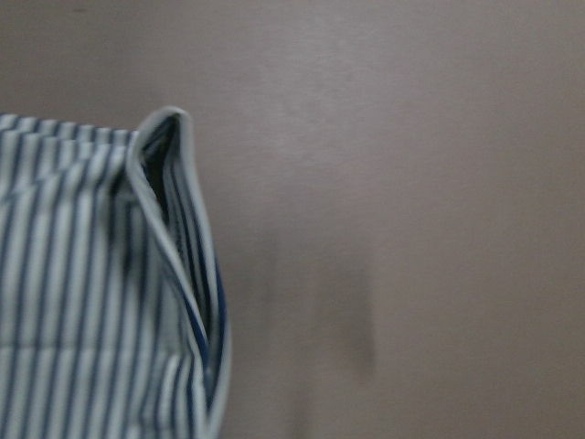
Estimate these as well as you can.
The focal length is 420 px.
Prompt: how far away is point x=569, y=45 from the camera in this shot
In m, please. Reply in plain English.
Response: Measured from the camera, point x=569, y=45 is 0.256 m away.

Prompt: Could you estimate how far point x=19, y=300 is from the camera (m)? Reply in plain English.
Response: In camera coordinates, point x=19, y=300 has a depth of 0.137 m.

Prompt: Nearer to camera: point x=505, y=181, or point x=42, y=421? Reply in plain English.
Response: Of point x=505, y=181 and point x=42, y=421, the lower depth value goes to point x=42, y=421.

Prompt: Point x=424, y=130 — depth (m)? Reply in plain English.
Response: Point x=424, y=130 lies at roughly 0.210 m from the camera.

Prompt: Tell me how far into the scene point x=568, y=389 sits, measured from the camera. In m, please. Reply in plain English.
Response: The camera is separated from point x=568, y=389 by 0.219 m.

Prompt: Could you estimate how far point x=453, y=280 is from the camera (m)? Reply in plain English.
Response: Measured from the camera, point x=453, y=280 is 0.204 m away.

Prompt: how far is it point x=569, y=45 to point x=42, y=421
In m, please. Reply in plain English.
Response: The direct distance between point x=569, y=45 and point x=42, y=421 works out to 0.325 m.

